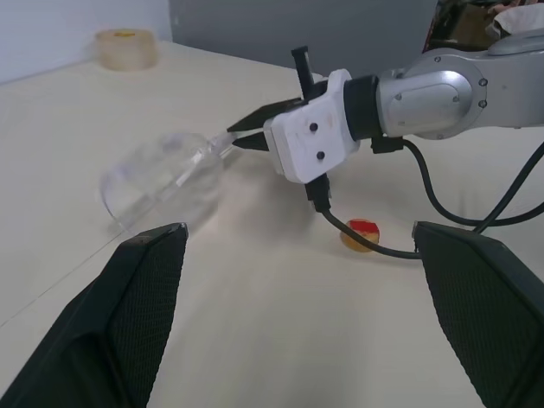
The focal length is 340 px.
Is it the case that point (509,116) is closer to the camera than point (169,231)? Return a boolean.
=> False
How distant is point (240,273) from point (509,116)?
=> 213 mm.
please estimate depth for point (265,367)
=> 205 mm.
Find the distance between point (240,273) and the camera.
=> 260 mm.
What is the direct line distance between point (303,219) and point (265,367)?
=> 140 mm.
